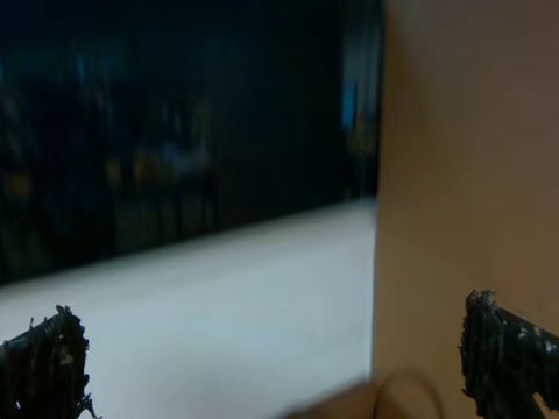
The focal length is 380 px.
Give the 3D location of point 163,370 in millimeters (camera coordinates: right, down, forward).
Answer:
(-178, 248, 574)

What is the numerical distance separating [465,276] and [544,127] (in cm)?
22.8

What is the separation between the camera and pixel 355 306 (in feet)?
2.424

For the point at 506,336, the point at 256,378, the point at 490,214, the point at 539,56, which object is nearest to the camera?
the point at 506,336

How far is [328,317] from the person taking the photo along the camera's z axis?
712 millimetres

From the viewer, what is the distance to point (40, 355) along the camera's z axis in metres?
0.076

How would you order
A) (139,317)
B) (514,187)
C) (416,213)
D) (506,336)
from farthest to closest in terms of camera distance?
(416,213) > (139,317) > (514,187) > (506,336)

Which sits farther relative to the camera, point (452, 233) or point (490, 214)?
point (452, 233)

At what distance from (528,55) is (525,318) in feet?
1.019

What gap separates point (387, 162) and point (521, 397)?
22.85 inches

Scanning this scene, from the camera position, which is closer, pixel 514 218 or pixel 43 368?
pixel 43 368

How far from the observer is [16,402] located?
71 millimetres

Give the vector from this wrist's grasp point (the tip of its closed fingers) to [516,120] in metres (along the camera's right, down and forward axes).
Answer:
(0.270, -0.135, 0.336)

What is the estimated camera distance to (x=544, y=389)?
0.066 meters

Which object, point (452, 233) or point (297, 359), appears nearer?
point (452, 233)

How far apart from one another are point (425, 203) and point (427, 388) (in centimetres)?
34.3

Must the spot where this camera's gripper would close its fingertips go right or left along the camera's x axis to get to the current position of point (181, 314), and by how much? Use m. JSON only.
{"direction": "left", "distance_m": 0.145}

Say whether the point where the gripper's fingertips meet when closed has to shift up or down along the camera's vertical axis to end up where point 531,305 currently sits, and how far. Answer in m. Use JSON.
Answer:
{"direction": "down", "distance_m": 0.083}

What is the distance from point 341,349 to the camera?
75.3 cm

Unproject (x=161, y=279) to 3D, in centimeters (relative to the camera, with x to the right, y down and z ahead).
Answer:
(-17.2, 10.2, 54.2)

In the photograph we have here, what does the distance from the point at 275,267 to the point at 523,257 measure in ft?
1.128

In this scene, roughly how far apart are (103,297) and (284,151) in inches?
18.62

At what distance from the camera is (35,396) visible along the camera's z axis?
77 millimetres

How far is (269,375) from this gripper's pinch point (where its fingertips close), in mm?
641

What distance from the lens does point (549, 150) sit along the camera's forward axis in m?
0.410

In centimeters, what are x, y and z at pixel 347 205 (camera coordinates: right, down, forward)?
(12.6, -0.8, 70.7)

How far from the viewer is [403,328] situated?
69.1 centimetres
